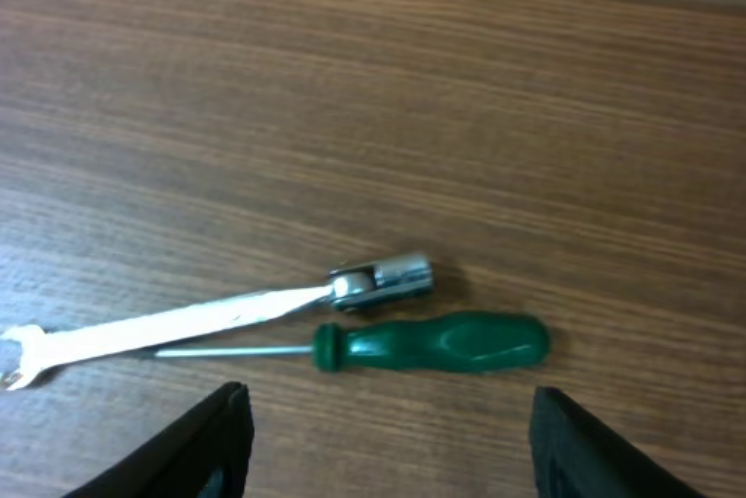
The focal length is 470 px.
Tell the distance of the fingers tips to the green handle near x=463, y=342. A rough figure will do.
=> 6 centimeters from the fingertips.
Tell the distance of the fingers tips to the silver wrench near x=375, y=281. A rough figure will do.
=> 6 centimeters from the fingertips.
